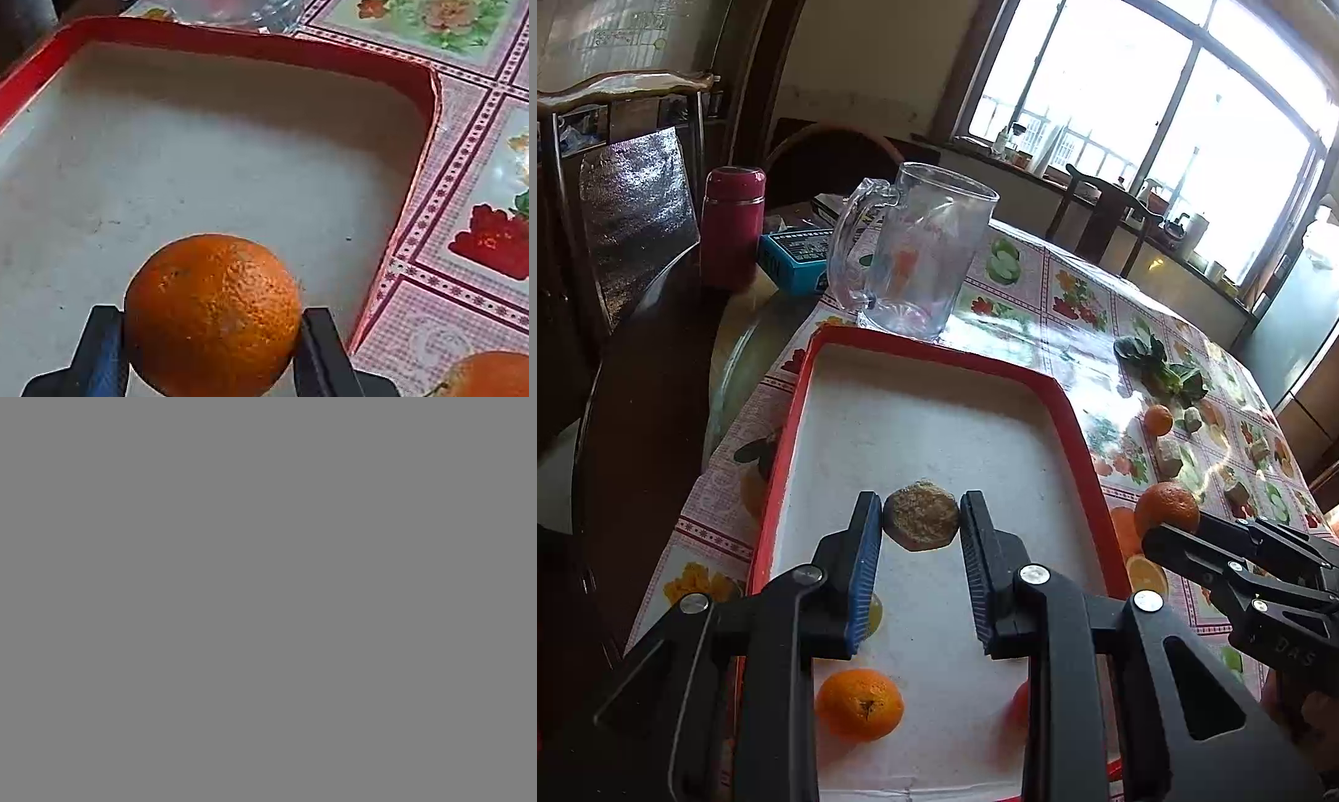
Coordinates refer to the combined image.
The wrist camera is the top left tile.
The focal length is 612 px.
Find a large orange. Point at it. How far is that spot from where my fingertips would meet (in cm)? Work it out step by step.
Where the fingertips would meet: at (211, 334), depth ≈ 12.9 cm
Large orange: at (212, 319), depth ≈ 10.4 cm
Forward = object depth - fingertip depth = 10.4 - 12.9 = -2.5 cm
Right of the fingertips ≈ 0.0 cm
Down from the fingertips ≈ -1.0 cm
Distance = √(forward² + right² + down²) = √((-2.5)² + 0.0² + (-1.0)²) = 2.7 cm
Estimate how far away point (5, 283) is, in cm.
24.4
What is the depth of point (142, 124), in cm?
29.8
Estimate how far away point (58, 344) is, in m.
0.219
